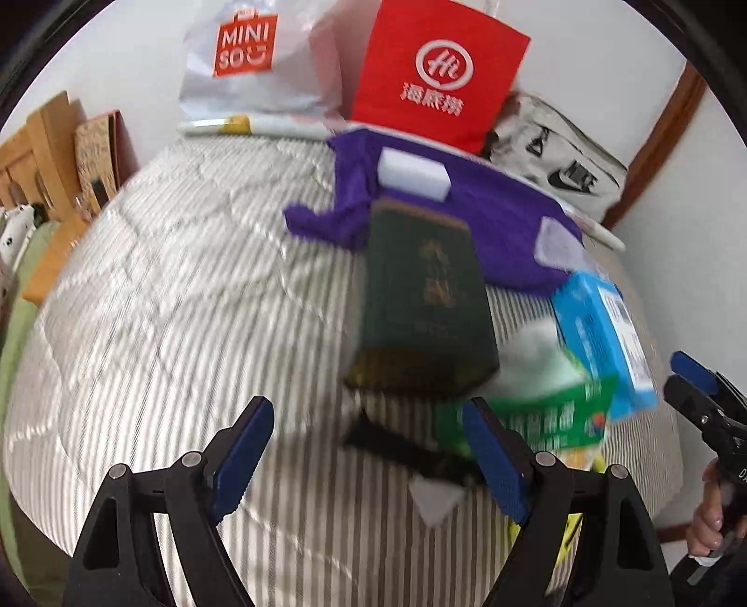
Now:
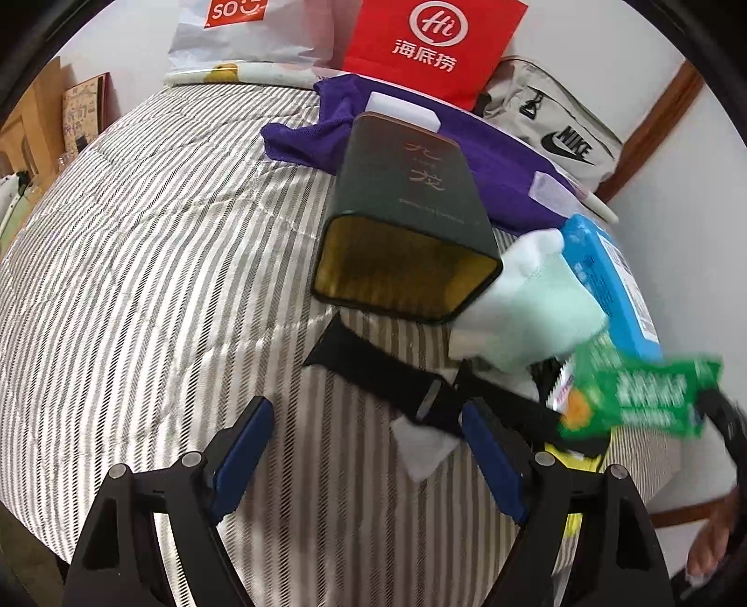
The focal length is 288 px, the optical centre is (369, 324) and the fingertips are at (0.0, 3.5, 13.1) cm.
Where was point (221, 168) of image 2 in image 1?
[248, 248]
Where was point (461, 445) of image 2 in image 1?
[465, 495]
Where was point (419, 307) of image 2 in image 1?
[431, 386]
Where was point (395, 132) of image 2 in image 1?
[409, 228]
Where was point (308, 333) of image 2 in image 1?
[342, 418]
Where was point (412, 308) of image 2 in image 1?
[426, 387]
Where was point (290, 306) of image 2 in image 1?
[325, 395]
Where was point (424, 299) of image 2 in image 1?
[437, 381]
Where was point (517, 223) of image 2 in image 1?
[522, 285]
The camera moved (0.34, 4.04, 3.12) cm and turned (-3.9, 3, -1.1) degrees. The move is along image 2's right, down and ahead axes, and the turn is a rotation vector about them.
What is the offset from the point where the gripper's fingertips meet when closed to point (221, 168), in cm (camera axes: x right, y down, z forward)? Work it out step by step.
In image 1: (248, 248)
Lens distortion: too large to triangulate
Depth by eye ≈ 17.7 cm
Right of the camera ≈ -11.4 cm
Down from the camera ≈ -12.0 cm
Offset = (right, down, depth) − fingertips = (-11.4, -12.0, 17.7) − (0.0, 3.5, 13.1) = (-11.4, -15.5, 4.6) cm
Between the fingers? no
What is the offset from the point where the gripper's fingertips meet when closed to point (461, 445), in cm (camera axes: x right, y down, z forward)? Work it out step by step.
In image 1: (465, 495)
Lens distortion: too large to triangulate
Depth by eye ≈ 13.6 cm
Right of the camera ≈ 4.8 cm
Down from the camera ≈ 6.4 cm
Offset = (right, down, depth) − fingertips = (4.8, 6.4, 13.6) − (0.0, 3.5, 13.1) = (4.8, 2.9, 0.5) cm
Between the fingers? no
